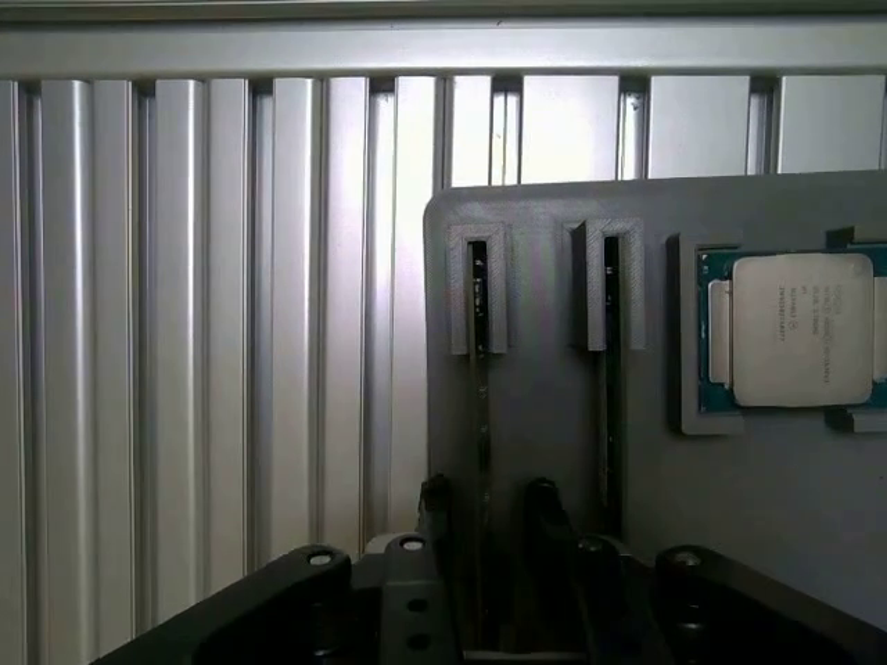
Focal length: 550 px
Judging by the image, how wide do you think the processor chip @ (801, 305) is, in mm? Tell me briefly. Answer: My estimate is 37 mm.
